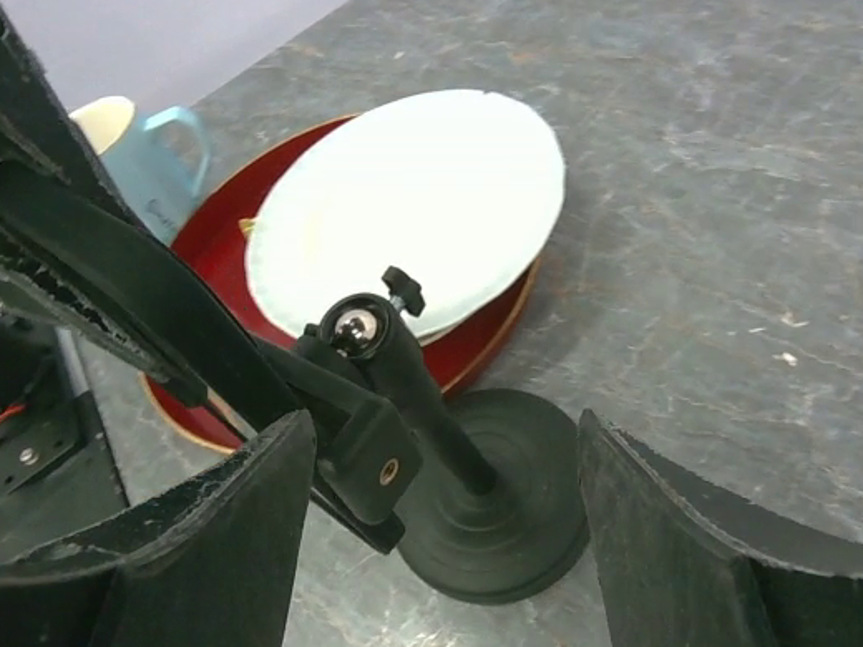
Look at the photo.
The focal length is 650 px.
can u tell if the red plate near <211, 244> is left or right of gripper -> Left, no doubt.
With respect to the TCP, which is closer, the white plate near <440, 186> or the light blue mug? -> The white plate is closer.
How far must the end effector move forward until its tips are level with the red plate near <211, 244>? -> About 32.0 centimeters.
